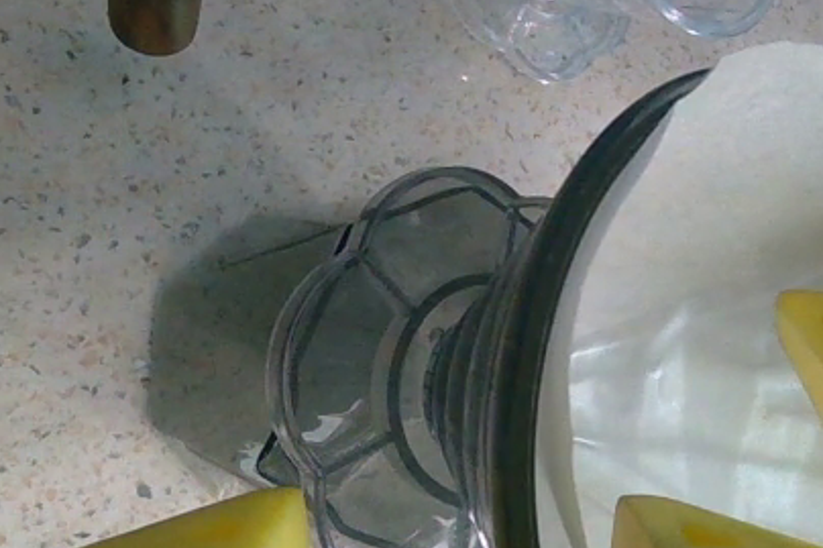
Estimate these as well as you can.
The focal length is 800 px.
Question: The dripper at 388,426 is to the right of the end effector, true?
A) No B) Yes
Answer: A

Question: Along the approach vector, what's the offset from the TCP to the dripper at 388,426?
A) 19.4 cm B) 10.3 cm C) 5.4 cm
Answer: C

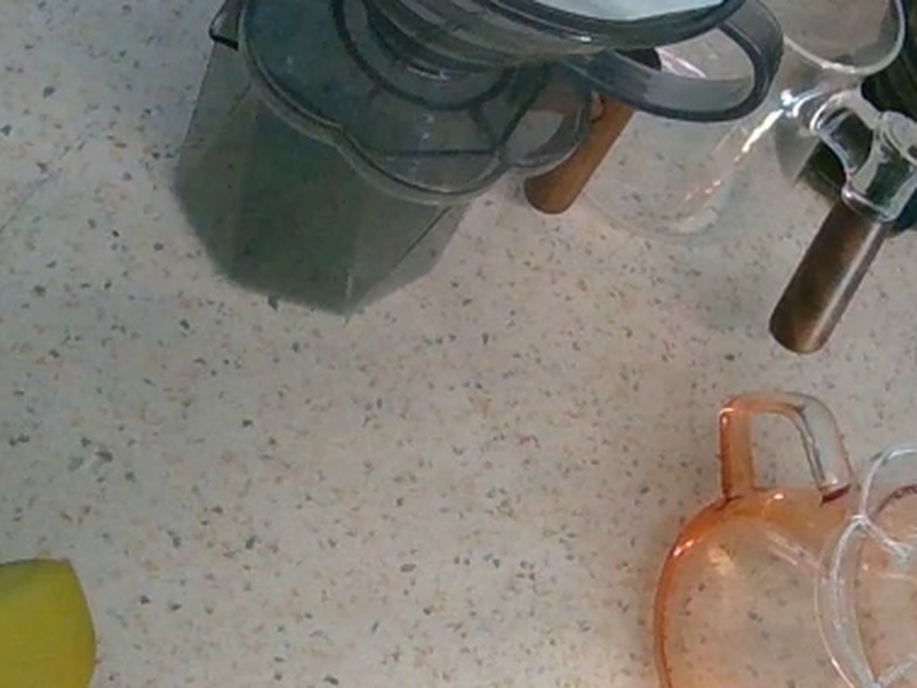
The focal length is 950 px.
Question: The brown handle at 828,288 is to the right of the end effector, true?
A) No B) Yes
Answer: B

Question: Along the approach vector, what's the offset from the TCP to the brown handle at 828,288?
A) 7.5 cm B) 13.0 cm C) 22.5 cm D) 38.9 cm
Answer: C

